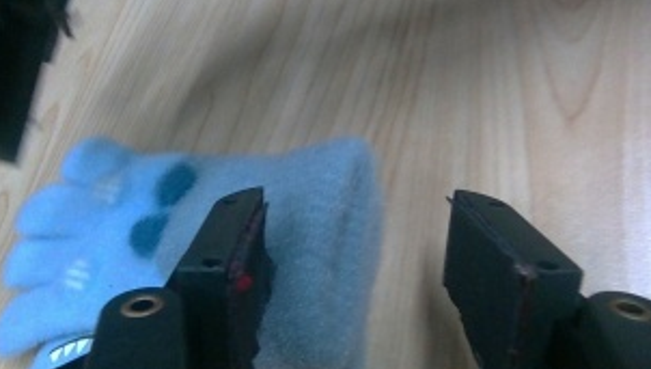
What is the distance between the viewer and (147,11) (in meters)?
0.247

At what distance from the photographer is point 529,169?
13.0cm

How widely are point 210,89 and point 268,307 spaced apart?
0.404ft

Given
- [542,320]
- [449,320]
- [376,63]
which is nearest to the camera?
[542,320]

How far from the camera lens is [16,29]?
0.091 m

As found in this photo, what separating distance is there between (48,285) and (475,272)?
0.136 metres

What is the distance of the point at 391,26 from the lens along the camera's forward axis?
0.591ft

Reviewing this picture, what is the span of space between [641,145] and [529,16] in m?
0.061

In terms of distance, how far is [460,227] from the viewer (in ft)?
0.304

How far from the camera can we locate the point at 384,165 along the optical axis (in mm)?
146

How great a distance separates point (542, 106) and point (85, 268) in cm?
15.0

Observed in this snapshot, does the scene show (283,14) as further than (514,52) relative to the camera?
Yes

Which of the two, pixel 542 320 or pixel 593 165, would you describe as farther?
pixel 593 165

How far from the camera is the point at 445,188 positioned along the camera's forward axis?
0.443ft

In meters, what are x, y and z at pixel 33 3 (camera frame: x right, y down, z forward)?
(-0.056, -0.034, 0.089)

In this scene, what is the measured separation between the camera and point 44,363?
0.127 metres

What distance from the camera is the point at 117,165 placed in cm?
16.7

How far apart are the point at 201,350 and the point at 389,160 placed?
0.296 feet

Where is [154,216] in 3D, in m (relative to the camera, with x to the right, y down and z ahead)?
(-0.056, 0.011, 0.150)

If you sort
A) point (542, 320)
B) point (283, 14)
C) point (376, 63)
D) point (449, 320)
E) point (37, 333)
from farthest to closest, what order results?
point (283, 14) → point (376, 63) → point (37, 333) → point (449, 320) → point (542, 320)

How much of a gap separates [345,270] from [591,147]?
0.244ft

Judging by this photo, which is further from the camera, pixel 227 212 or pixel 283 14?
pixel 283 14

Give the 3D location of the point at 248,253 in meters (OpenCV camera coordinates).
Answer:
(-0.014, 0.012, 0.082)
